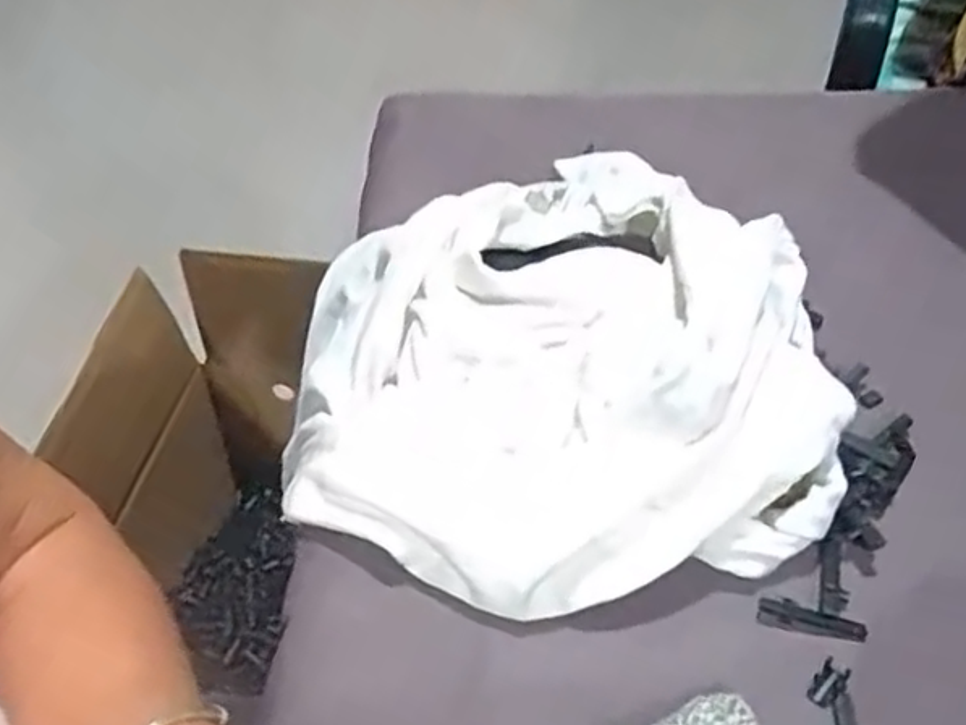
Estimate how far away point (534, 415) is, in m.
0.345
